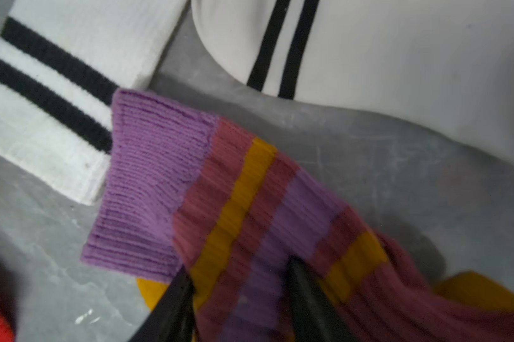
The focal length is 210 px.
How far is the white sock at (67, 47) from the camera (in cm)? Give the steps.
Physical span ≈ 7.0 cm
Endpoints: (7, 19), (146, 85)
Span in the image = √((146 - 7)² + (85 - 19)²) = 154 px
Distance = focal length × physical span / span in the image = 210 × 7.0 / 154 = 9.5 cm
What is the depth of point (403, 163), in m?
0.088
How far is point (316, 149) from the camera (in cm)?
9.1
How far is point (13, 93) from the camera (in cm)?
9.7
